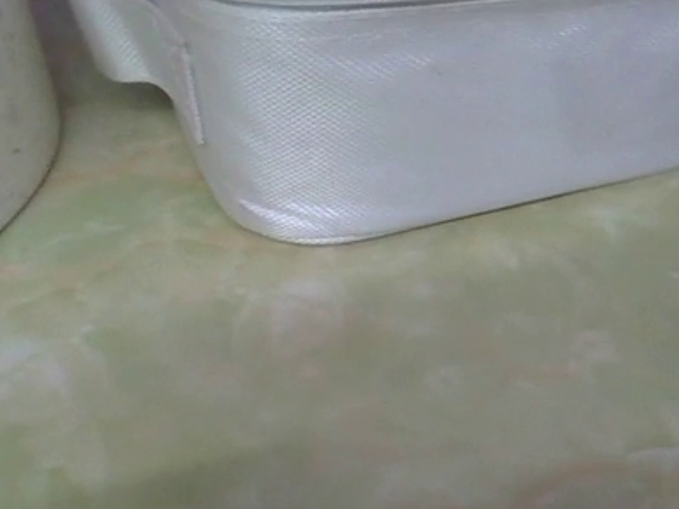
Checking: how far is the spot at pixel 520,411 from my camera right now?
17.7 centimeters
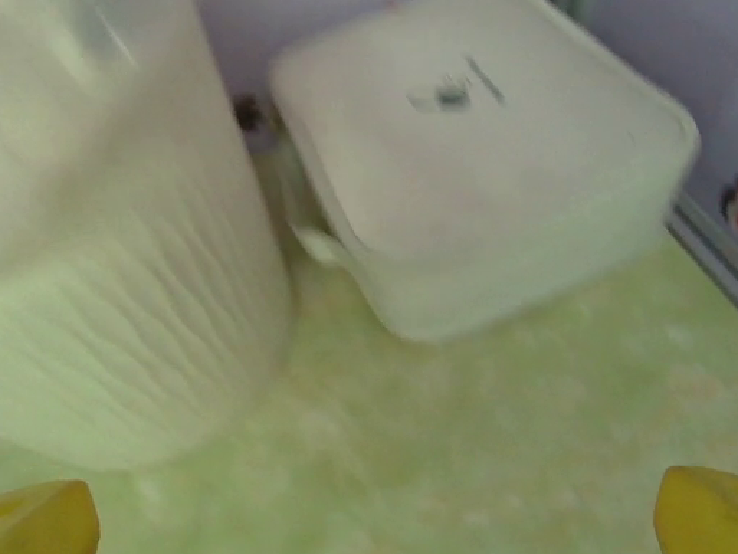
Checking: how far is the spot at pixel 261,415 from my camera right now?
37.1 centimeters
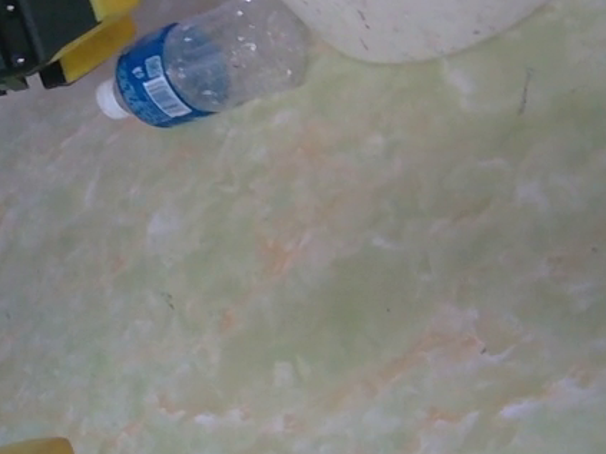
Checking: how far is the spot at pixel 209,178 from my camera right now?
39.3 centimeters
